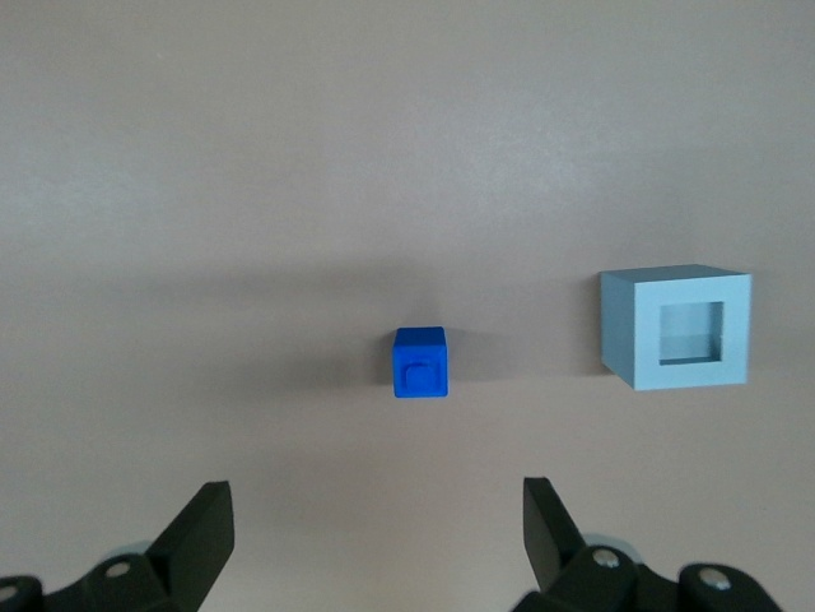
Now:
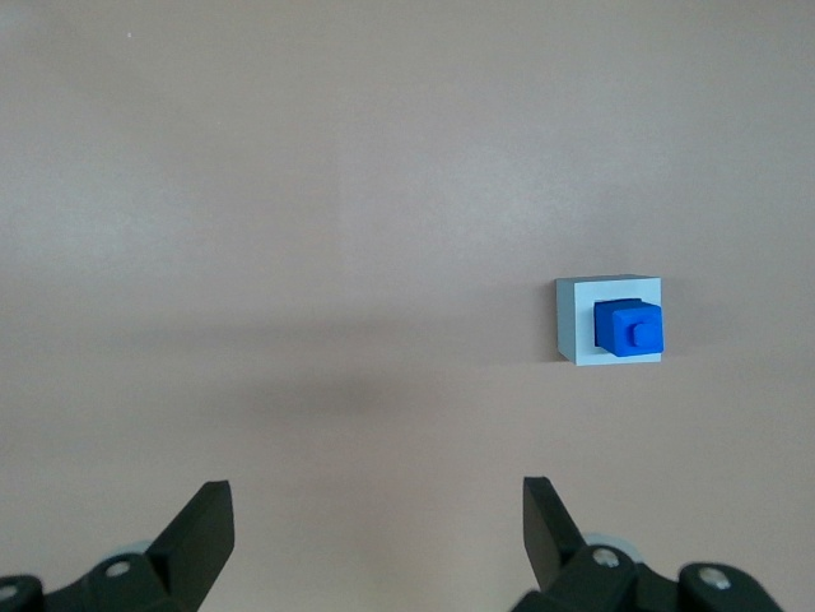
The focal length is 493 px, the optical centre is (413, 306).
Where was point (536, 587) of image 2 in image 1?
on the gripper
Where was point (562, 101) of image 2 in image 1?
[623, 27]
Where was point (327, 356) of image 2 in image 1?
[309, 362]
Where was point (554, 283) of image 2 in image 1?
[598, 278]
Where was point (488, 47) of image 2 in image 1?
out of view
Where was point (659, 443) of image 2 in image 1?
[721, 471]
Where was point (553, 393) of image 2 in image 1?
[593, 410]
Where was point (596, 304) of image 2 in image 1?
[663, 308]
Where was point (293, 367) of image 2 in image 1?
[265, 376]
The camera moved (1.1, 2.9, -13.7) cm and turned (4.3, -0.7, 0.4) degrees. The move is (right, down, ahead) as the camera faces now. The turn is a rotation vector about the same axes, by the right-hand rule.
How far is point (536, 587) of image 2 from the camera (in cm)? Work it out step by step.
Match in image 1: it moves with the camera, so can't triangulate
Estimated depth: about 64.0 cm
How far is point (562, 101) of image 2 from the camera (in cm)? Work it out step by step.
Match in image 1: (623, 27)
Lens distortion: small
With the camera's turn undone = (623, 27) rotated by (-4.3, 0.7, -0.4) degrees = (620, 71)
Parallax in x = 620 - 562 = 58 px
Pixels from centre = 620 - 413 = 207 px
Depth = (focal length * move right - pixels from centre * move ahead) / parallax = (493 * 1.1 - 207 * (-13.7)) / 58 = (542.3 - (-2835.9)) / 58 = 3378.2 / 58 = 58.2 cm
